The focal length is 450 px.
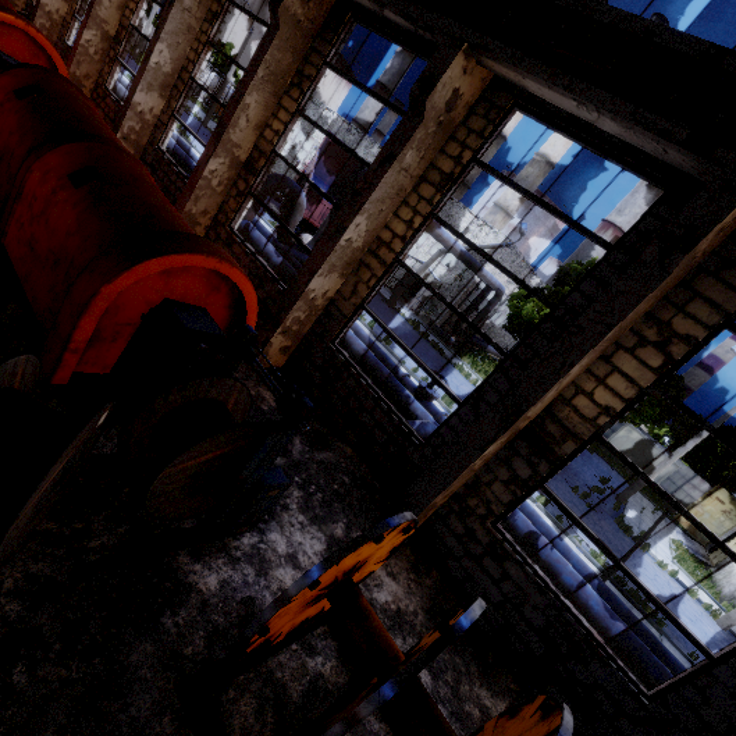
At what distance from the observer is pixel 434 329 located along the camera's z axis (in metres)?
32.1

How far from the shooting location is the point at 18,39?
388 inches

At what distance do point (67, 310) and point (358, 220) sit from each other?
4.94 meters

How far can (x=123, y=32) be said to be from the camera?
14.6 metres

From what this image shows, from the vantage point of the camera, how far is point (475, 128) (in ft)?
26.0

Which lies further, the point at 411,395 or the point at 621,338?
the point at 411,395

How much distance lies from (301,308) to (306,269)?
750 mm

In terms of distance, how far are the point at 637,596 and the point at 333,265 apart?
14417mm

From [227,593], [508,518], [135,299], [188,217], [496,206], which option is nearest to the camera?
[227,593]

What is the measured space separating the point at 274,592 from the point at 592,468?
102ft

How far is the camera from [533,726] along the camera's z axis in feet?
11.1

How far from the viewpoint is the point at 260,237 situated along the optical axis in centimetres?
1513

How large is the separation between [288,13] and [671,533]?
3596 cm

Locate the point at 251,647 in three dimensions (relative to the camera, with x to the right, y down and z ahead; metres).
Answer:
(-1.01, 2.41, 3.62)

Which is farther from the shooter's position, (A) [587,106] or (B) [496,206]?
(B) [496,206]

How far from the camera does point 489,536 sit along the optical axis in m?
7.02

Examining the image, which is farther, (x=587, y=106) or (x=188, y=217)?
(x=188, y=217)

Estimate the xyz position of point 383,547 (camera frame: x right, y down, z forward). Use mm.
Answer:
(136, 1755, 4243)

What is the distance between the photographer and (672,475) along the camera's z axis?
143 ft

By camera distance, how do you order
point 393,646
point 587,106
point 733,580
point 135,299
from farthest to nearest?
point 733,580
point 587,106
point 135,299
point 393,646

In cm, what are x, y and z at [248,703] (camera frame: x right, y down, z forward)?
(-111, 308, 382)

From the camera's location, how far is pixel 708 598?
73.1 ft

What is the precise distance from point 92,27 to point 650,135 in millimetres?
17055
